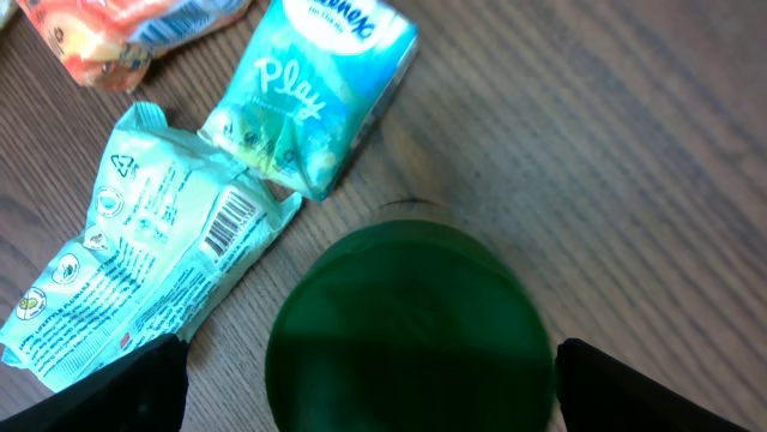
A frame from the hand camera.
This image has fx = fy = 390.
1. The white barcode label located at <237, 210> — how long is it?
It's 2.5 centimeters long.
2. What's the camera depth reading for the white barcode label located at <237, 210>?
It's roughly 15.1 centimeters from the lens.
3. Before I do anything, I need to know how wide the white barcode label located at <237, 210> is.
Somewhere near 1.3 centimeters.
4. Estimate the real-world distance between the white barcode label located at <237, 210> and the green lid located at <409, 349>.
That's roughly 9.7 centimeters.
